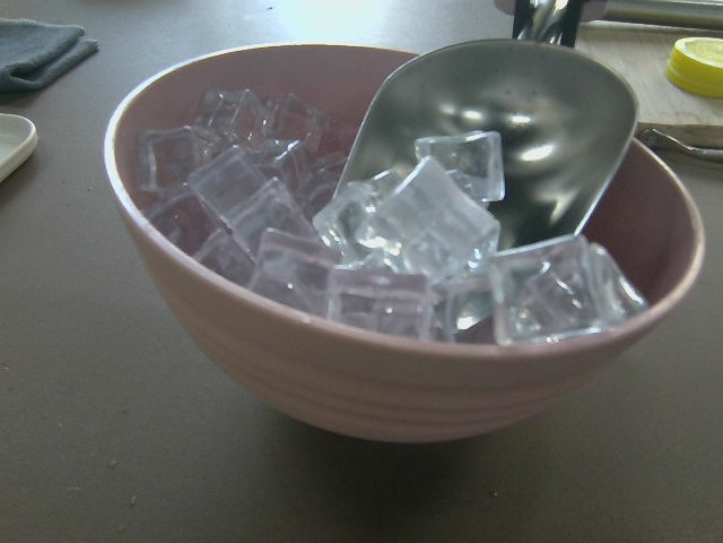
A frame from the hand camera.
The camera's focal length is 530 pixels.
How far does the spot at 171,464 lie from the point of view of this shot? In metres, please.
0.208 m
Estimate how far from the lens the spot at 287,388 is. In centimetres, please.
14.0 cm
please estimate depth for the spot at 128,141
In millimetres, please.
179 mm
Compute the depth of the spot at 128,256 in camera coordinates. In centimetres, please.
29.1 cm
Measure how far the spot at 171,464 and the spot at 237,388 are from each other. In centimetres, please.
4.0 cm
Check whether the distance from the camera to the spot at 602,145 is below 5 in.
no
